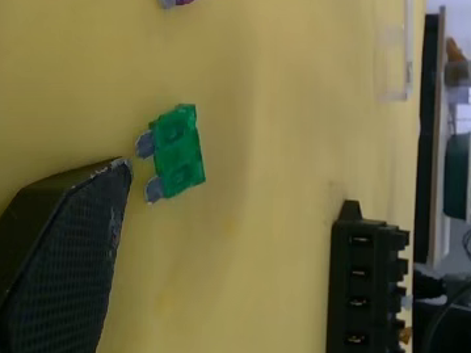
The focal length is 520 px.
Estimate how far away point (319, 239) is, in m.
0.234
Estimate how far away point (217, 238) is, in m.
0.137
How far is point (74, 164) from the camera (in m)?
0.088
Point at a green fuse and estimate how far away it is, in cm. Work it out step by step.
Pixel: (176, 151)
Edges: (162, 115), (179, 193)
Apparent span = √((179 - 162)² + (193 - 115)²) = 80 px
True span ≈ 1.8 cm
Distance = focal length × true span / apparent span = 520 × 1.8 / 80 = 11.7 cm
